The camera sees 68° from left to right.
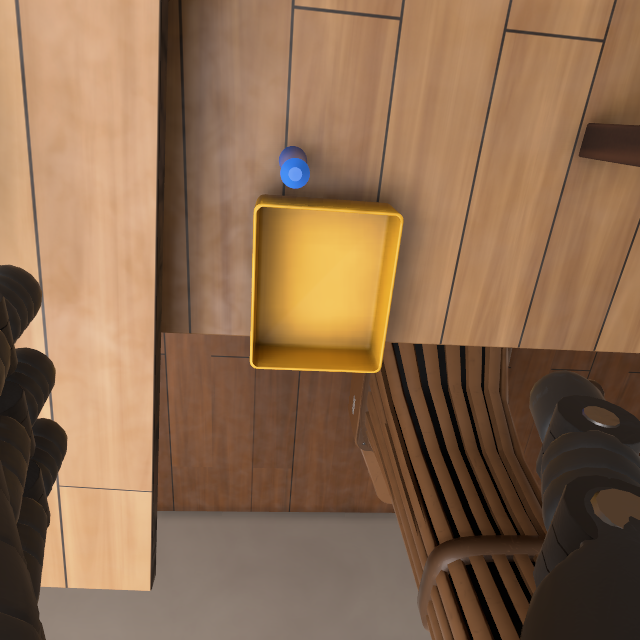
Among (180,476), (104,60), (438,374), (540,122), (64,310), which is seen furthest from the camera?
(180,476)

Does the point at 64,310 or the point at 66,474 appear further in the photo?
the point at 66,474

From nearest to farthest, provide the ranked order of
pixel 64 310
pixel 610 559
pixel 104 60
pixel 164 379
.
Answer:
1. pixel 610 559
2. pixel 104 60
3. pixel 64 310
4. pixel 164 379

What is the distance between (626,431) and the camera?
0.359 ft

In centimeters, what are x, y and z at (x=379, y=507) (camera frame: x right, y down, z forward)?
(20.8, 65.6, 166.7)

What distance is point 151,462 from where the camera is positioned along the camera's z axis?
0.46 meters

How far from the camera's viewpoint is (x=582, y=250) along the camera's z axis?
19.32 inches

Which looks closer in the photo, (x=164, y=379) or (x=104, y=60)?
(x=104, y=60)

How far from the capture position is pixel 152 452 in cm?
45.7

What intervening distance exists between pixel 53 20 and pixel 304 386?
1.21 m

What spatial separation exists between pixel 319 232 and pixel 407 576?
4.411ft

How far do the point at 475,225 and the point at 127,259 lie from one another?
0.32m

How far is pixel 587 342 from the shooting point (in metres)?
0.54

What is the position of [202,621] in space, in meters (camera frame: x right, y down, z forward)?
(-0.315, 0.808, 1.277)

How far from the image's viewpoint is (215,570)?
141.8 centimetres

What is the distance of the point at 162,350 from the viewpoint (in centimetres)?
136.3

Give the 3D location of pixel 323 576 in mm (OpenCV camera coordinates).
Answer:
(11, 770, 1430)

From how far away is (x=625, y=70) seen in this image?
0.42 meters

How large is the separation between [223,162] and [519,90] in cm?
27.2

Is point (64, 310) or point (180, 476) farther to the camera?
point (180, 476)

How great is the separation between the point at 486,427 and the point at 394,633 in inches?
28.52

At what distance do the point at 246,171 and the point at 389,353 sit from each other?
69.0 cm

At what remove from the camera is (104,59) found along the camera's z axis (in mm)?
322
